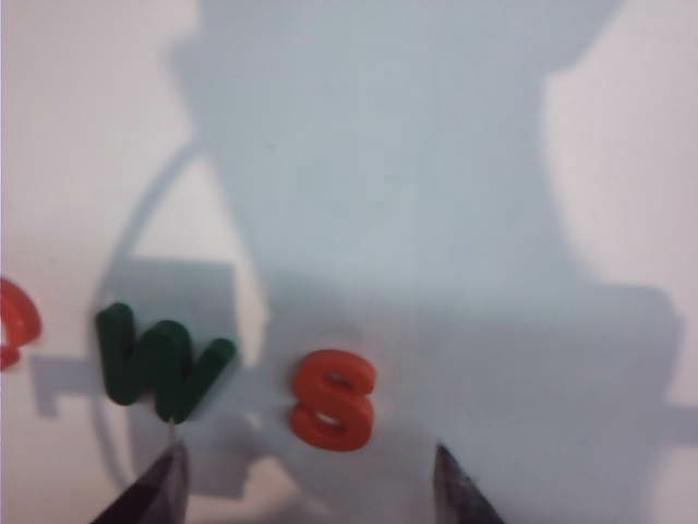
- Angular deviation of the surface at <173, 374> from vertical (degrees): 86
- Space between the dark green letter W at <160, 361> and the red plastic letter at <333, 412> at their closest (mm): 16
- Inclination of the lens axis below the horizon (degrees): 74
